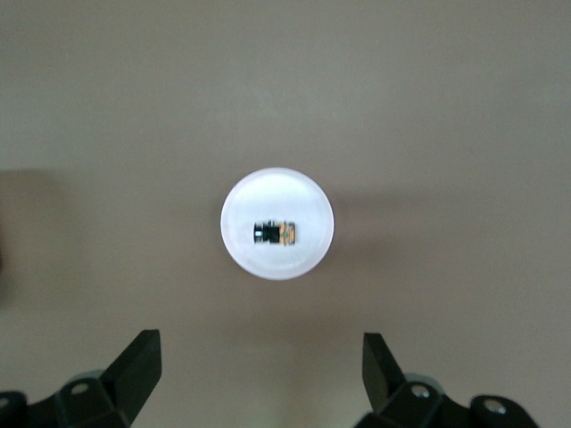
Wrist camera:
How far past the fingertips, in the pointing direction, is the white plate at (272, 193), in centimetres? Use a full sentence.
For the fingertips to be even with the white plate at (272, 193), the arm must advance 41.1 cm.
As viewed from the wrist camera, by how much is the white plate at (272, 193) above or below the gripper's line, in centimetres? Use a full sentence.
To line the gripper up with the white plate at (272, 193) in its own frame, it must move 4.8 cm up.
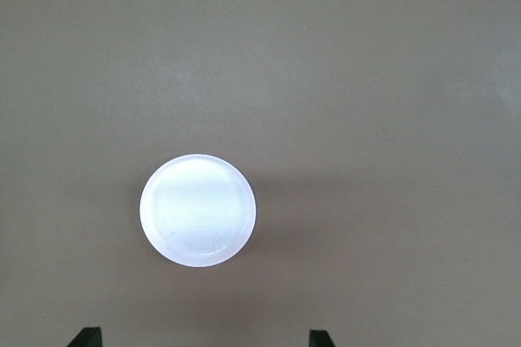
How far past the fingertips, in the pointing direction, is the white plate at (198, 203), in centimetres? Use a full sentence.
For the fingertips to be even with the white plate at (198, 203), the arm must advance 41.5 cm.
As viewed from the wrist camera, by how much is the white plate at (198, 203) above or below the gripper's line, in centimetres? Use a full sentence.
To line the gripper up with the white plate at (198, 203) in its own frame, it must move 2.2 cm up.
